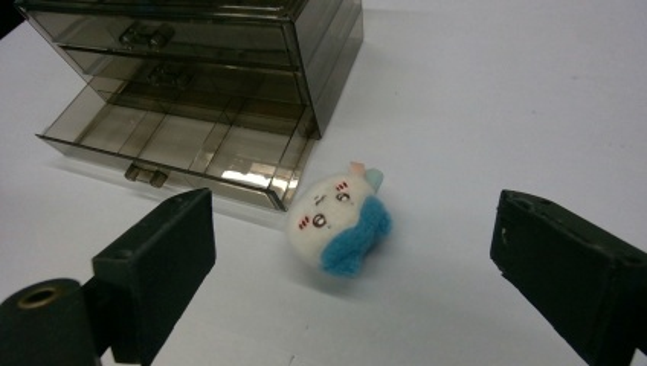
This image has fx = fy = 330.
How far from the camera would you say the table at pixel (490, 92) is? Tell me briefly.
Roughly 26.4 cm.

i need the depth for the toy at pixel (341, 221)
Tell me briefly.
Maybe 18.5 cm.

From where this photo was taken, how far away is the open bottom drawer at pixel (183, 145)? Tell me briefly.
Close to 28.2 cm.

